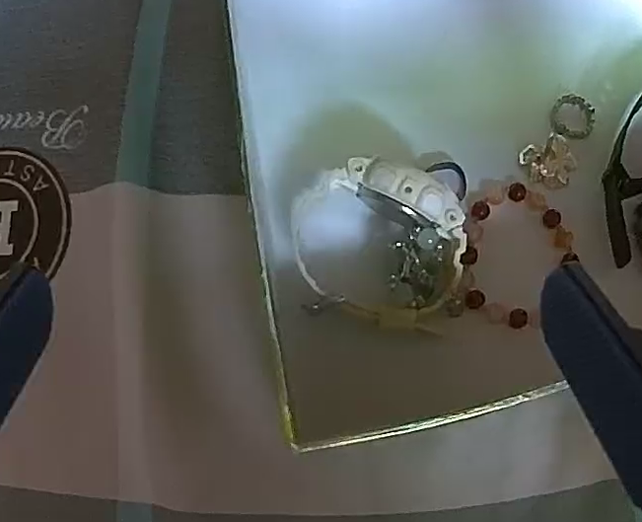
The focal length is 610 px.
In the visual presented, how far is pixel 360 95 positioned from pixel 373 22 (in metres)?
0.042

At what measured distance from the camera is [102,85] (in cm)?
27.0

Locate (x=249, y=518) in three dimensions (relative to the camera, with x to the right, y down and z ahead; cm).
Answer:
(-2.5, 10.0, 21.7)

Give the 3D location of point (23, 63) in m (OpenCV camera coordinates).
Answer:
(-0.154, -0.095, 0.274)

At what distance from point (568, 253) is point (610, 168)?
42 mm

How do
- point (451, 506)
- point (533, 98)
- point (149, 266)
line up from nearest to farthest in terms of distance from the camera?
point (451, 506), point (149, 266), point (533, 98)

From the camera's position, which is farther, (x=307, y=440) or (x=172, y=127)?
(x=172, y=127)

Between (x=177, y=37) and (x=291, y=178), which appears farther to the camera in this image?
(x=177, y=37)

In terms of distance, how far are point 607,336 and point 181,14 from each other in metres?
0.262

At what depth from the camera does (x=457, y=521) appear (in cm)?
21.6

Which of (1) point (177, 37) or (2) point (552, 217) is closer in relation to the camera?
(2) point (552, 217)

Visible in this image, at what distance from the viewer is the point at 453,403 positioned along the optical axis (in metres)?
0.228

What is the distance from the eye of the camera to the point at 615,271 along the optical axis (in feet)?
0.788

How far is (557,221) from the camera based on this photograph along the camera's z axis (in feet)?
0.807

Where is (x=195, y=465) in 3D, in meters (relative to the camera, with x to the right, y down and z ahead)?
(-0.046, 0.080, 0.222)

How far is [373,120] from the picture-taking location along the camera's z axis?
10.34 inches

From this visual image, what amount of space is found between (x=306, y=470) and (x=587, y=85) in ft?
0.700

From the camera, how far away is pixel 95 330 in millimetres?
238

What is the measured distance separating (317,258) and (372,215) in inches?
1.14

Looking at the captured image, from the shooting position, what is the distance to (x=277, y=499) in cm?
21.9

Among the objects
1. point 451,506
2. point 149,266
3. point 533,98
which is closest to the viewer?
point 451,506

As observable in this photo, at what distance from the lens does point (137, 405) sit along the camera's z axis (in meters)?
0.228

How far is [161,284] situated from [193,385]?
43mm
